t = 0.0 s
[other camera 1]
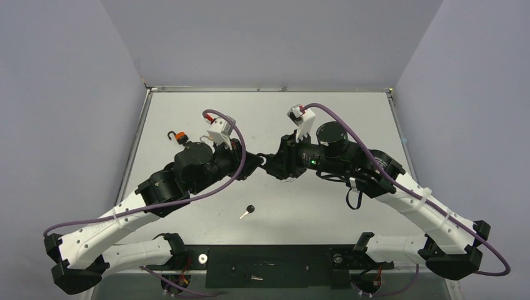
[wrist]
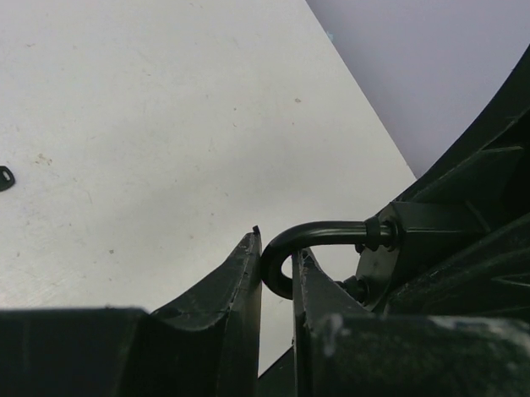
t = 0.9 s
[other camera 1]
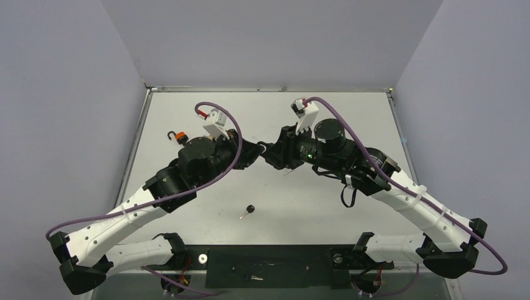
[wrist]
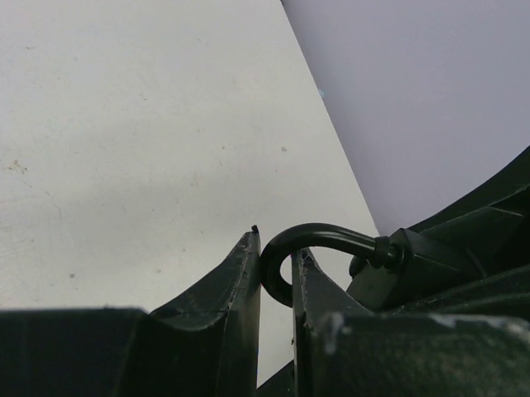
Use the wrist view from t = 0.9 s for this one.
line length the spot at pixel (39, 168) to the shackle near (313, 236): 38.9cm
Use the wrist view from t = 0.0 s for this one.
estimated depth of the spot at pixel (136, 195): 45.9cm
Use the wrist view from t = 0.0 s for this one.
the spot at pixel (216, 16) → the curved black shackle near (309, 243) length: 59.9cm
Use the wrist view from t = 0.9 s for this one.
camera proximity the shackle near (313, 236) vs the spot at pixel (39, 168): the shackle near (313, 236)
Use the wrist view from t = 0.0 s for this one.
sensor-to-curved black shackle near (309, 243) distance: 12.8cm
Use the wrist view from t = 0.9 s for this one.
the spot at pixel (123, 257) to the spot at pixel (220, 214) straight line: 14.9cm
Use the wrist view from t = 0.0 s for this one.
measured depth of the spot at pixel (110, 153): 46.2cm
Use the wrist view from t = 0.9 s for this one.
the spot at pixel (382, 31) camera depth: 72.2cm
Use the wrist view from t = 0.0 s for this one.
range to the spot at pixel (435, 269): 12.1cm
